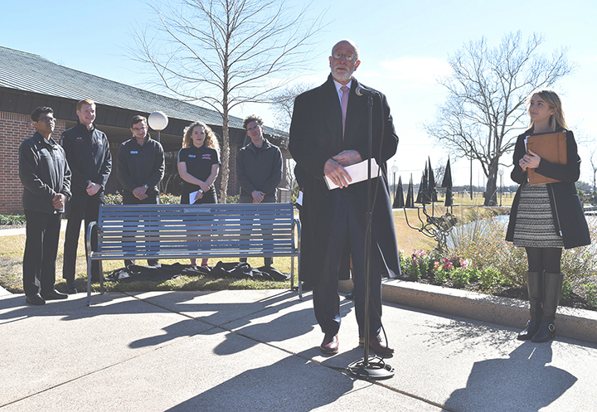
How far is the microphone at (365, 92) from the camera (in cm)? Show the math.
Edges: (355, 89), (379, 95)
True span across the view ≈ 14.5 cm
Apparent span = √((379 - 355)² + (95 - 89)²) = 25 px
Focal length ≈ 430 px
Depth = focal length · true span / apparent span = 430 · 14.5 / 25 = 249.4 cm
